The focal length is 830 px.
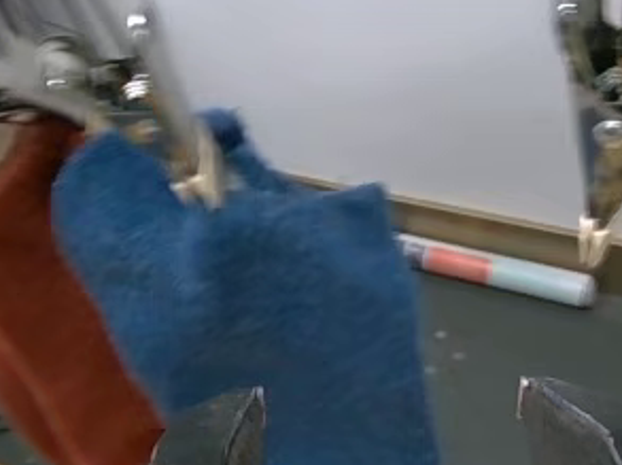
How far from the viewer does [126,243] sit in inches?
8.82

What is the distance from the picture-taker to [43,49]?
0.19 metres

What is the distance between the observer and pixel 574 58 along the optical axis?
7.66 inches

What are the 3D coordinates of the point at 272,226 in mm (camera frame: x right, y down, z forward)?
(-10, -1, 220)

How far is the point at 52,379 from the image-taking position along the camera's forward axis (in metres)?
0.28

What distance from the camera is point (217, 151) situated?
0.721ft

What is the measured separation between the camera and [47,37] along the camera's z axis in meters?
0.19

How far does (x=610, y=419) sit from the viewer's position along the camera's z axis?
81mm

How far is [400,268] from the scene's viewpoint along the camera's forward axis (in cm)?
24.9

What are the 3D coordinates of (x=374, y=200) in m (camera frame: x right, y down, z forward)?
(0.019, -0.009, 0.243)

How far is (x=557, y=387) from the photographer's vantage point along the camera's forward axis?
94 millimetres
